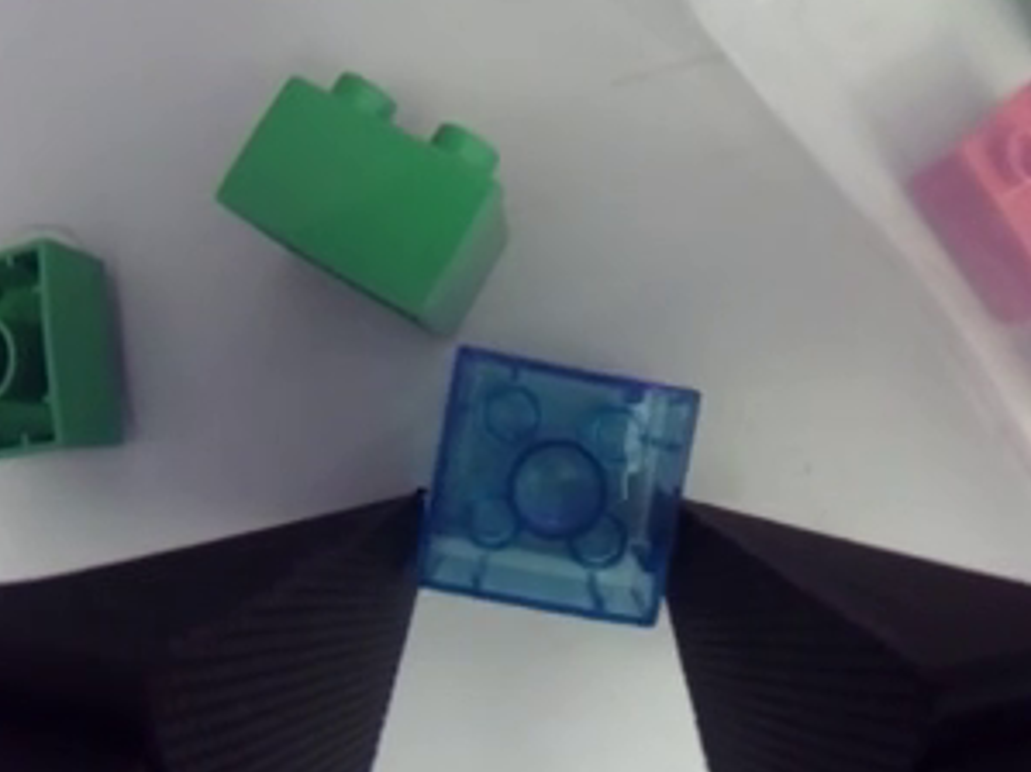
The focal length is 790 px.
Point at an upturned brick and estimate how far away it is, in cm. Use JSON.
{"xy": [5, 356], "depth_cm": 10.5}
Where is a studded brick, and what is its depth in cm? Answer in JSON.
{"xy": [370, 194], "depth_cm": 9.2}
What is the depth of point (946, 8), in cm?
13.0
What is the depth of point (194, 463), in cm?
11.7
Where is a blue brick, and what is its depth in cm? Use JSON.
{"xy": [560, 484], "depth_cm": 11.4}
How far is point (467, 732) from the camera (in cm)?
11.3
